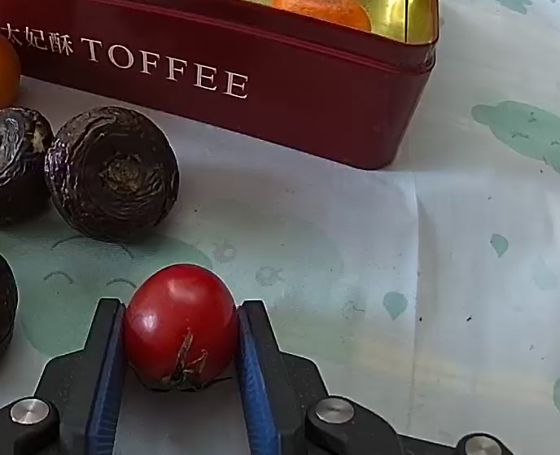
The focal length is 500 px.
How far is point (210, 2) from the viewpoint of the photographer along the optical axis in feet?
0.44

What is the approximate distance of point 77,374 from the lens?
0.282 feet

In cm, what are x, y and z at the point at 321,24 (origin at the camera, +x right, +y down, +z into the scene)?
(1.4, -5.7, 13.5)

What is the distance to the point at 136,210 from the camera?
5.10 inches

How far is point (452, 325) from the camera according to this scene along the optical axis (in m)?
0.14

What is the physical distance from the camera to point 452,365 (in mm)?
136

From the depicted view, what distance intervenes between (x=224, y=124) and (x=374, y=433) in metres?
0.12

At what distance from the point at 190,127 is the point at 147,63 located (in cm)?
2.7

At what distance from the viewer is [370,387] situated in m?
0.13

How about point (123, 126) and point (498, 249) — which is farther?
point (498, 249)

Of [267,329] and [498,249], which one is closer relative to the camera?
[267,329]

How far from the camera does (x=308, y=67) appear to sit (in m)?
0.15

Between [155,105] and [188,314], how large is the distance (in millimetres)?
95

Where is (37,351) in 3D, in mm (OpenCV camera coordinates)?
(-62, 34, 117)

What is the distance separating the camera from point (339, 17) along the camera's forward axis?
0.568ft

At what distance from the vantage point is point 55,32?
0.506ft

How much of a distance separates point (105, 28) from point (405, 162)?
11.5 cm

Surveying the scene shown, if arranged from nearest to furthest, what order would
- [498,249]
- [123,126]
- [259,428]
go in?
[259,428] → [123,126] → [498,249]

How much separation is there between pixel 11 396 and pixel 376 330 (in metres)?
0.10

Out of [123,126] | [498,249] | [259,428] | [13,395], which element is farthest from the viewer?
[498,249]

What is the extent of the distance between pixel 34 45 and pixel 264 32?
8.9cm

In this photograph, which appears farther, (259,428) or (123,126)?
(123,126)

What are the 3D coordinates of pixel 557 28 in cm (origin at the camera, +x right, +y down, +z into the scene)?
(19.2, -12.3, 27.8)
